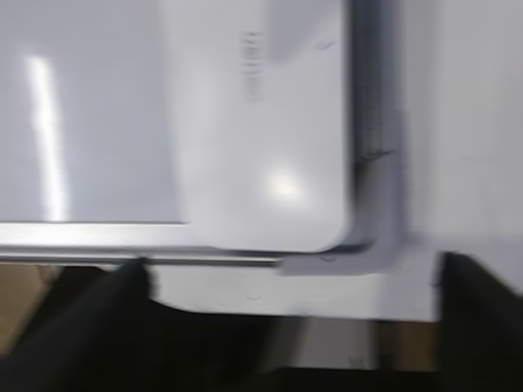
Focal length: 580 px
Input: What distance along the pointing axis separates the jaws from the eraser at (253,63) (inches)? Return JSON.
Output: {"estimate_in": 3.4}
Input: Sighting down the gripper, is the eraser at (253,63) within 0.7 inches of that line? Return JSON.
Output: {"estimate": false}
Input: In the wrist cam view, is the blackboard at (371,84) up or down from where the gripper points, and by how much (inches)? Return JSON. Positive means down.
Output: {"down_in": -0.5}
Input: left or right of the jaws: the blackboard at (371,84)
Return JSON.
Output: {"estimate": "right"}
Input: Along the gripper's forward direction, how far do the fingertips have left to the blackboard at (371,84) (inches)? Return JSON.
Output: {"estimate_in": 4.2}
